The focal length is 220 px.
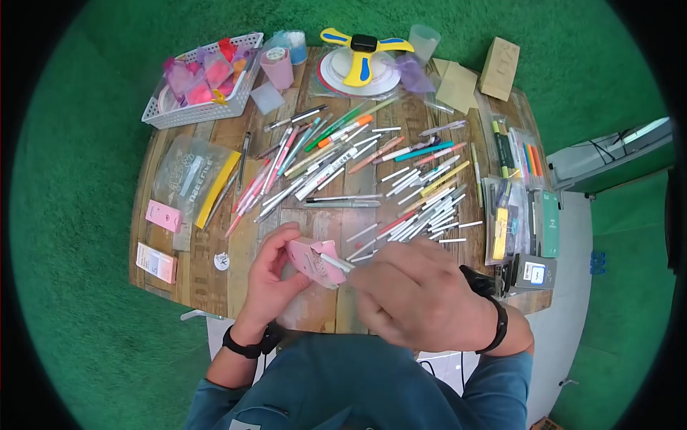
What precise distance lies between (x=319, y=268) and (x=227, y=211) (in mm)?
270

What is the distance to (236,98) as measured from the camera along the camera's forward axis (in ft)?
1.273

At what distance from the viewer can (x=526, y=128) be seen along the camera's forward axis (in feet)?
1.453

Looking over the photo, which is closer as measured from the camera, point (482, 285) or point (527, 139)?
point (482, 285)

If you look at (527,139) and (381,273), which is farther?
(527,139)

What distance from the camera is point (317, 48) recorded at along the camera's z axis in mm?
470

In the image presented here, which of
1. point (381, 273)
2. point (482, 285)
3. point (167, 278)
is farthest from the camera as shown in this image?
point (167, 278)

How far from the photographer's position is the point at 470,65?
18.16 inches

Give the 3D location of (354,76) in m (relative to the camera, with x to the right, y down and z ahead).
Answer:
(0.017, -0.284, 0.374)

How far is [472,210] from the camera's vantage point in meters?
0.409

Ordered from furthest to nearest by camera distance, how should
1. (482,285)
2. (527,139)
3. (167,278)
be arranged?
(527,139)
(167,278)
(482,285)

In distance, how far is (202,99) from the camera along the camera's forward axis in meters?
0.399

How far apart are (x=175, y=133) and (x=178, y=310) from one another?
2.805 ft

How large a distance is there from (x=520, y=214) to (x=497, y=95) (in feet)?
1.117

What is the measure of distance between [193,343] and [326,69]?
129.3 cm

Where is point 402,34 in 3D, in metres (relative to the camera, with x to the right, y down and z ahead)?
(0.143, -0.475, 0.407)

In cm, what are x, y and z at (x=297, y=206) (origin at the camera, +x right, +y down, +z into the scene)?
(-9.1, -2.3, 40.7)

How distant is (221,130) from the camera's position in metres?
0.430

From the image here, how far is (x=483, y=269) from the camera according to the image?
38.6 cm

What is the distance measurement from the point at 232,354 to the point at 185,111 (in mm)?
523

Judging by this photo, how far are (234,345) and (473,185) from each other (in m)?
0.545

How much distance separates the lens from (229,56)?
1.337ft
